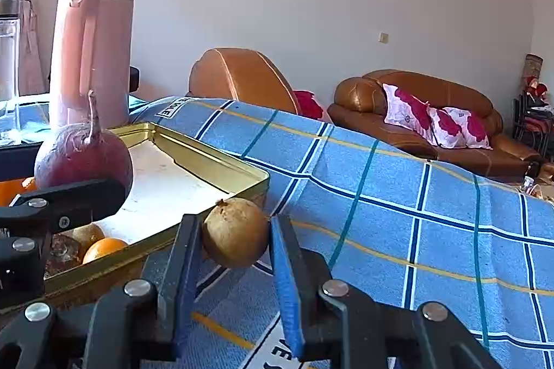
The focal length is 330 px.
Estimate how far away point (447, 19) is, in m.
2.654
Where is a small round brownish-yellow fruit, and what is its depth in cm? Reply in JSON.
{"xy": [235, 225], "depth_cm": 11.1}
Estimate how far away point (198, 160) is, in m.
0.389
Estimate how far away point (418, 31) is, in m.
2.661
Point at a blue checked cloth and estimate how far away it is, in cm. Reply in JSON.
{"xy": [438, 230], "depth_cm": 30.9}
